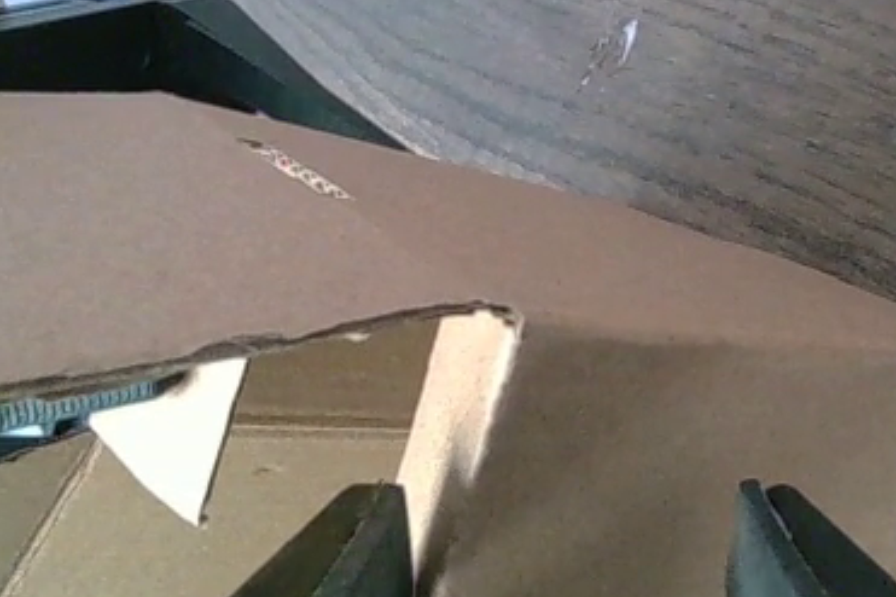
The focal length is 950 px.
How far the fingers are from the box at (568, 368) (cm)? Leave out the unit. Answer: 2.0
